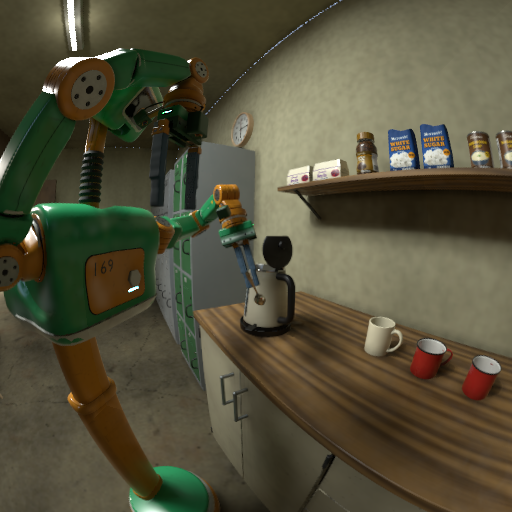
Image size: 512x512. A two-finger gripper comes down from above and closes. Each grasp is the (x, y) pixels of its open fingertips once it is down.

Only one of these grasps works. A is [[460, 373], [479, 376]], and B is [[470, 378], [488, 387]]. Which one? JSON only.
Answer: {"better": "A", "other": "finger_hits_object"}

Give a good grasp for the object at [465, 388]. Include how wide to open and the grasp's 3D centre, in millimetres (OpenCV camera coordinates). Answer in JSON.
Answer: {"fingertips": [[465, 372], [493, 387]], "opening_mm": 90, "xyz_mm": [499, 277, 251]}

